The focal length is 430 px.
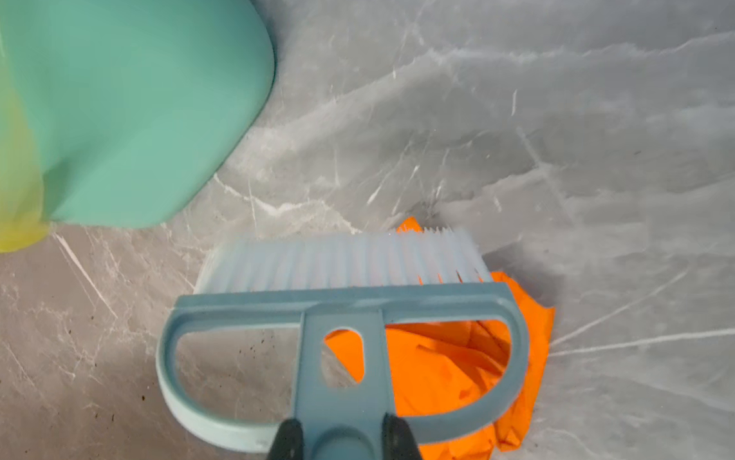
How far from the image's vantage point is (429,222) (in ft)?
0.752

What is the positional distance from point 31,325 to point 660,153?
51.2 cm

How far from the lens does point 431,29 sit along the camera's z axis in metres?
0.240

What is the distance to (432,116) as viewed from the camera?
0.768ft

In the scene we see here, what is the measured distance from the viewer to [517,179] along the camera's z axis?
0.210 meters

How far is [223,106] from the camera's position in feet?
0.869

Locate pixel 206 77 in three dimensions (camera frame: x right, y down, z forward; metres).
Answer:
(-0.094, -0.084, 0.243)

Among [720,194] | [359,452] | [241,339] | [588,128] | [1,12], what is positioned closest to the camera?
[359,452]

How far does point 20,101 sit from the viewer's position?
6.79 inches

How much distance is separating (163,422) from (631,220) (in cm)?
30.8

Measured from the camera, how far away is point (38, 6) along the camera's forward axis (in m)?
0.160

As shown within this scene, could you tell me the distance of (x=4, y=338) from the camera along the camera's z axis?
0.431m

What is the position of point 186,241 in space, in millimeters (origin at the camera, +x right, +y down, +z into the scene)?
(-135, 7, 316)

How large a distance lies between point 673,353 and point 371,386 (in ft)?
0.456

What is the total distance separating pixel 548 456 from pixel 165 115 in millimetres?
247

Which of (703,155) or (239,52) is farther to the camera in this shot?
(239,52)

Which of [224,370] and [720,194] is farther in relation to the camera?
[224,370]
